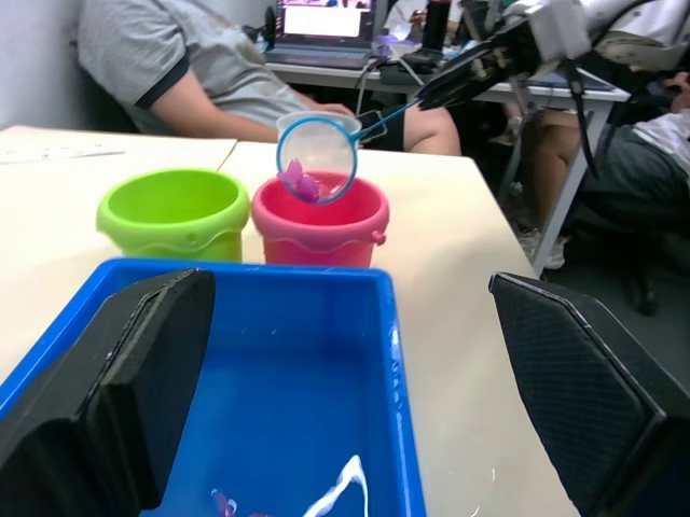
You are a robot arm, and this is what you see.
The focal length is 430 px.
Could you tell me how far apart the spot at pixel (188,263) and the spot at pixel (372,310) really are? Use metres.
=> 0.136 metres.
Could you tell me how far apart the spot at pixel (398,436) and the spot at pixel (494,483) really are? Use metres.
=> 0.092 metres.
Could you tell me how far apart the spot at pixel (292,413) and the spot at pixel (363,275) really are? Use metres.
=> 0.099 metres.
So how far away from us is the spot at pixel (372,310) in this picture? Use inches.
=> 10.9 inches.
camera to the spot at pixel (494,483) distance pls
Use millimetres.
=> 237 millimetres.
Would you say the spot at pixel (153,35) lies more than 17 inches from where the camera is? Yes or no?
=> Yes.
